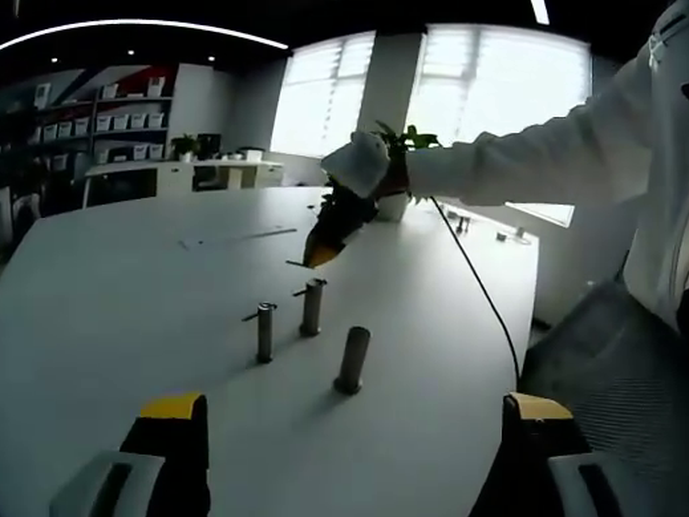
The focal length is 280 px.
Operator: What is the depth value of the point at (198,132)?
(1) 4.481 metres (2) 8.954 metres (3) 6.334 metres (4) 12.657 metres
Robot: 1
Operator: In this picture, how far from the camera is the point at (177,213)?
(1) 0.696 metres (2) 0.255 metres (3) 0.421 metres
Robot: 1
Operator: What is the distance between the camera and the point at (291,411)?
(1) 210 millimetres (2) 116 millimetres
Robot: 1
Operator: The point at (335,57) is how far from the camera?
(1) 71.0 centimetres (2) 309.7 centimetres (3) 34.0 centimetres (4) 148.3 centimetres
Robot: 2
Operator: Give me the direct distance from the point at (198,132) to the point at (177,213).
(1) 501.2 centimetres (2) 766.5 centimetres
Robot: 1
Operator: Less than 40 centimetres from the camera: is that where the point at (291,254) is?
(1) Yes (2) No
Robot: 2
